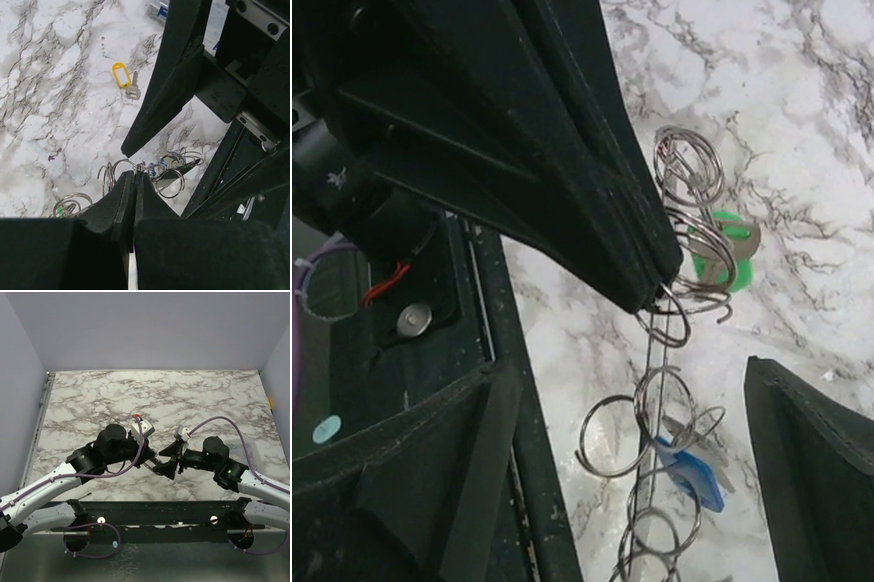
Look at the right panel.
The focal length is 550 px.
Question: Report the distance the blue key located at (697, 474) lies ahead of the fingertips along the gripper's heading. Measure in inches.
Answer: Still 1.8 inches.

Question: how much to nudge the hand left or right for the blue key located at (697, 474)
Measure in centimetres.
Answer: I'd say 3.4 centimetres right.

